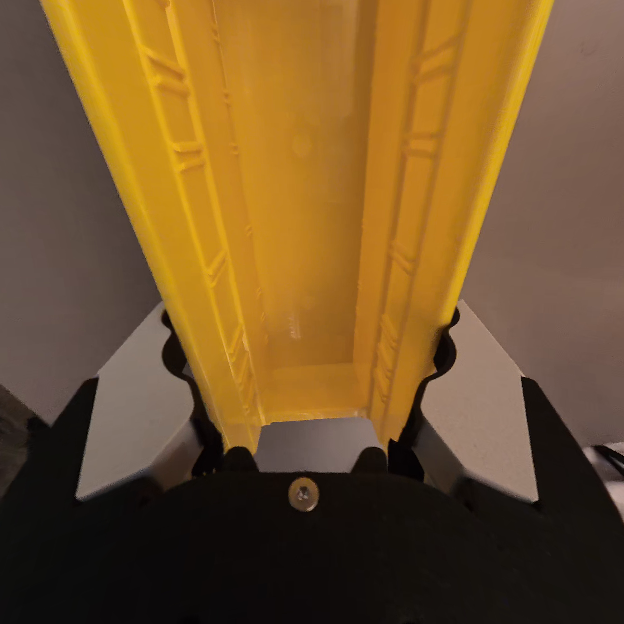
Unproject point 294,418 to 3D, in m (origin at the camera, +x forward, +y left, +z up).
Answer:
(0.218, 0.014, -0.089)

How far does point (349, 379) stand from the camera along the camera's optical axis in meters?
0.228

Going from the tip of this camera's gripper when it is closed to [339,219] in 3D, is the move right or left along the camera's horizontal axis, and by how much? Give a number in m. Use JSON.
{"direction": "right", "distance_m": 0.019}

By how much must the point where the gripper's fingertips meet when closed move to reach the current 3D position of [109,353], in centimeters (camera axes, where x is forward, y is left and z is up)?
(7.7, 17.7, -5.0)

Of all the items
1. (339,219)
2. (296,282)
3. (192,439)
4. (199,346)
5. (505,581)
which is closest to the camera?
(505,581)

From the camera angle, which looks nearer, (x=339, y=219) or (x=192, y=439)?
(x=192, y=439)

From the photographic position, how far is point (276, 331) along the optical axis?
22.0cm

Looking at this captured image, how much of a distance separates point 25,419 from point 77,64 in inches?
81.76

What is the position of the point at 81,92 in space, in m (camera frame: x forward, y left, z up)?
(0.064, 0.056, 0.054)

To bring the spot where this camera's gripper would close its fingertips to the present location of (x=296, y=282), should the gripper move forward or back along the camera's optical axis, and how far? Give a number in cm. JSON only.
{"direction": "forward", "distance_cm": 4.7}

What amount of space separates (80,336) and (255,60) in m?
0.238

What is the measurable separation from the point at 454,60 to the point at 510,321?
22.2 cm

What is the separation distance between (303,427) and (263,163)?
27.2 cm

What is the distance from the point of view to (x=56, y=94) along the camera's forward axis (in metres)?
0.136

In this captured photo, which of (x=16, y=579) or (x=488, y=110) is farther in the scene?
(x=488, y=110)

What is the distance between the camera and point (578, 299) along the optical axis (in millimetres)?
225

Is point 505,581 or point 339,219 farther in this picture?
point 339,219

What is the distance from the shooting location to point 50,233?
173 millimetres

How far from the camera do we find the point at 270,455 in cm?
33.8

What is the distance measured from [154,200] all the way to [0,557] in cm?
8.7

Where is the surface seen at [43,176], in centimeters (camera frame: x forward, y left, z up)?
(15.5, 15.9, 8.0)

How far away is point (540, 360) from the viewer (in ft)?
0.868

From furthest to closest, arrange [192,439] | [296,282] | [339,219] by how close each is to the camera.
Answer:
[296,282] > [339,219] > [192,439]

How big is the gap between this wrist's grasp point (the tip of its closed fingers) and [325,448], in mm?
265

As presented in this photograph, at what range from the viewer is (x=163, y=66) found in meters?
0.085

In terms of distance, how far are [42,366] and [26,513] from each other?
26.1cm

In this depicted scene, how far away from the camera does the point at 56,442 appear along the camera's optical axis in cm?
6.3
